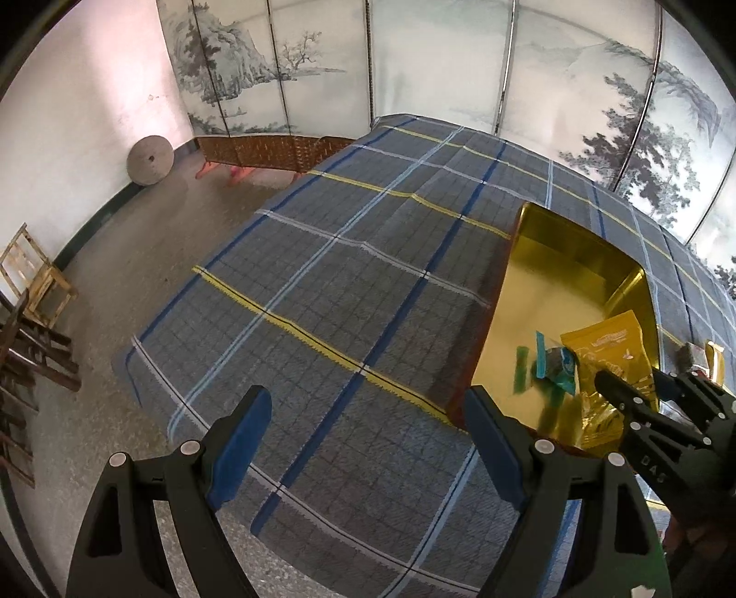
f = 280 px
> which of the point at (491,537) and the point at (222,173) does the camera see from farther away
point at (222,173)
> What depth does the camera see the point at (159,211) at in inches? Number only.
60.0
> Distance, the point at (311,166) to the point at (390,274) in inches? Number only.
53.4
> Depth of the point at (311,166) from the viewer in inches? Number only.
53.1
> I'd like to know the distance between the point at (416,328) and the point at (372,483). Measure in inches. Number only.
4.9
